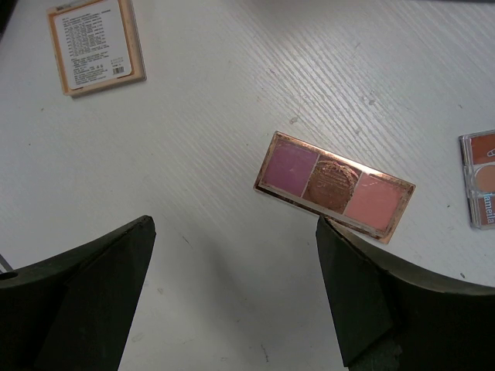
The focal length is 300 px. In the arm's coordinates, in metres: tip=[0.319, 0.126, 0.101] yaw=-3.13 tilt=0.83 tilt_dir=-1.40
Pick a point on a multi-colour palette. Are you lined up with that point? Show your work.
Multi-colour palette: at (361, 197)
Going straight down, the gripper lands at: (259, 203)
Error right in the picture ~ 0.075 m
Error up in the picture ~ 0.007 m
Picture right, in the arm's axes = (cos(yaw), sin(yaw)) = (cos(-3.13), sin(-3.13)) = (-1.000, -0.012)
Picture up, in the arm's axes = (-sin(yaw), cos(yaw)) = (0.012, -1.000)
Move = error right * picture right + error up * picture up = 0.075 * (-1.000, -0.012) + 0.007 * (0.012, -1.000) = (-0.075, -0.008) m
New position = tip + move = (0.319, 0.126) + (-0.075, -0.008) = (0.244, 0.118) m
Distance to move = sqrt((-0.075)**2 + (-0.008)**2) = 0.075 m
Lined up (within 0.02 m)? 0.075 >= 0.02, so no
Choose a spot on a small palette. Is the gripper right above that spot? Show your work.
Small palette: at (476, 146)
Going straight down, the gripper lands at: (259, 203)
Error right in the picture ~ 0.150 m
Error up in the picture ~ 0.043 m
Picture right, in the arm's axes = (cos(yaw), sin(yaw)) = (cos(-3.13), sin(-3.13)) = (-1.000, -0.012)
Picture up, in the arm's axes = (-sin(yaw), cos(yaw)) = (0.012, -1.000)
Move = error right * picture right + error up * picture up = 0.150 * (-1.000, -0.012) + 0.043 * (0.012, -1.000) = (-0.149, -0.045) m
New position = tip + move = (0.319, 0.126) + (-0.149, -0.045) = (0.170, 0.081) m
Distance to move = sqrt((-0.149)**2 + (-0.045)**2) = 0.156 m
Lined up (within 0.02 m)? 0.156 >= 0.02, so no
